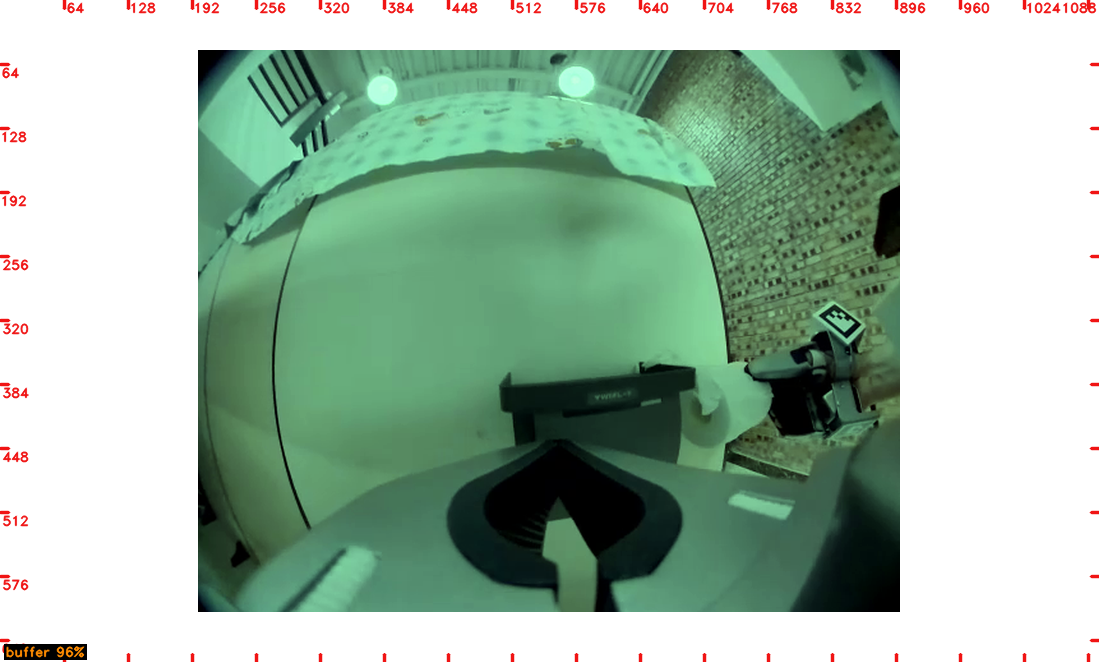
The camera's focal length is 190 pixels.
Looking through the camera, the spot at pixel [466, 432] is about 19.5 centimetres away.
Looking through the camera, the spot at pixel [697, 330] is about 26.5 centimetres away.
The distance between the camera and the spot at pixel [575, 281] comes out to 24.6 centimetres.
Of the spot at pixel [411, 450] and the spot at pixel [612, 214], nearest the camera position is the spot at pixel [411, 450].
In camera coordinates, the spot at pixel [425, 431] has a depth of 19.0 centimetres.
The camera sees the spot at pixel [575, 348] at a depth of 23.0 centimetres.
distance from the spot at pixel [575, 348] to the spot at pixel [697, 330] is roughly 21.3 centimetres
